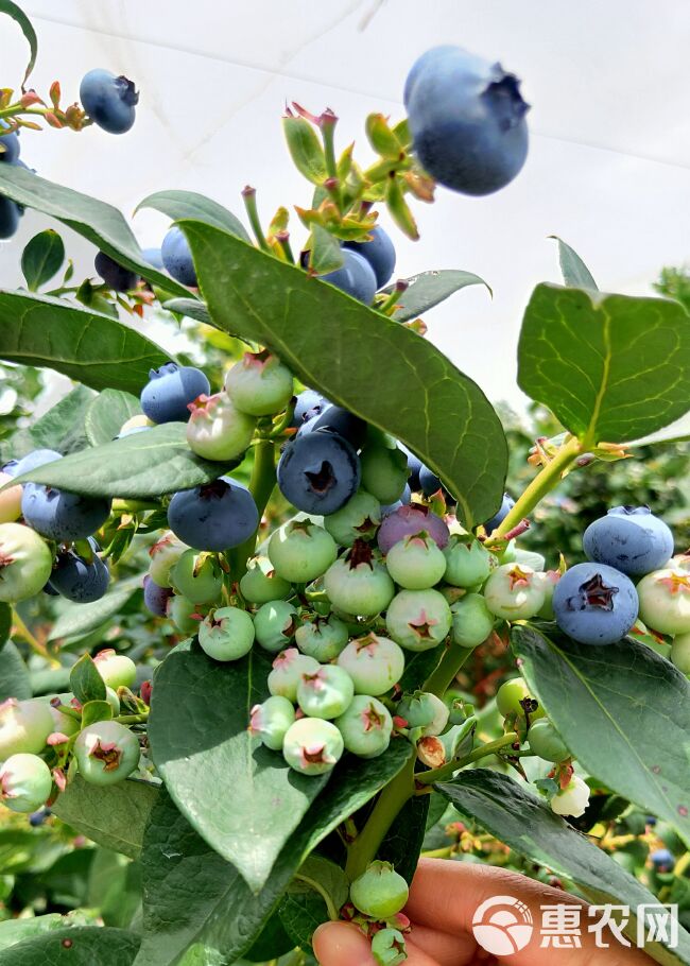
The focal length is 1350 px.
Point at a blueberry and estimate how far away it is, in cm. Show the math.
Position in the image: (466, 120)
Edge pixels: (434, 48), (497, 190)
Size in pixels = √((497 - 434)² + (190 - 48)²) = 155 px
Real size ≈ 1.9 cm
Distance from the camera = focal length × real size / size in pixels = 1350 × 1.9 / 155 = 16.5 cm
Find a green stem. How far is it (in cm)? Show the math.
Position in the image: (540, 485)
Edge pixels: (498, 536), (579, 440)
Size in pixels = √((579 - 498)² + (536 - 440)²) = 126 px
Real size ≈ 2.0 cm
Distance from the camera = focal length × real size / size in pixels = 1350 × 2.0 / 126 = 21.4 cm
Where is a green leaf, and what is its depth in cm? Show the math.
Position in the image: (355, 362)
Edge pixels: (183, 225), (504, 473)
Size in pixels = √((504 - 183)² + (473 - 225)²) = 406 px
Real size ≈ 5.5 cm
Distance from the camera = focal length × real size / size in pixels = 1350 × 5.5 / 406 = 18.3 cm
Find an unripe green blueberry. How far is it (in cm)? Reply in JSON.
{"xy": [359, 582], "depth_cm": 19.2}
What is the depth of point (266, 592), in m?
0.203
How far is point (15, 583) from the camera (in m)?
0.196
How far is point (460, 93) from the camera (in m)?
0.164
